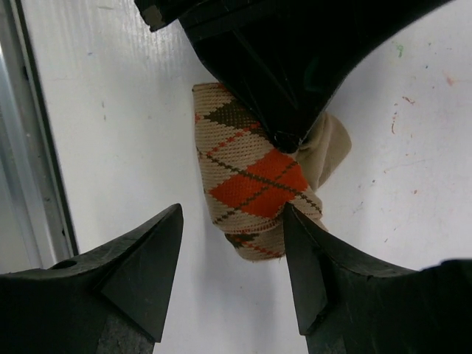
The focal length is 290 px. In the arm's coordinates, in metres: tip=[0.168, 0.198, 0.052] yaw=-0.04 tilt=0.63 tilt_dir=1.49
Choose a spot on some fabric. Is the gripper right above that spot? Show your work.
Fabric: at (249, 180)
Going straight down, the gripper lands at: (231, 211)
Gap right in the picture: about 0.009 m
Gap up in the picture: about 0.017 m
Picture right, in the arm's axes = (cos(yaw), sin(yaw)) = (cos(-0.04), sin(-0.04)) = (0.999, -0.040)
Picture up, in the arm's axes = (-sin(yaw), cos(yaw)) = (0.040, 0.999)
Move = gap right * picture right + gap up * picture up = 0.009 * (0.999, -0.040) + 0.017 * (0.040, 0.999) = (0.010, 0.017) m
Target = tip + move = (0.168, 0.198) + (0.010, 0.017) = (0.178, 0.215) m
Length of the move = sqrt(0.010^2 + 0.017^2) = 0.01972 m
Lined up (within 0.02 m)? 0.01972 < 0.02, so yes
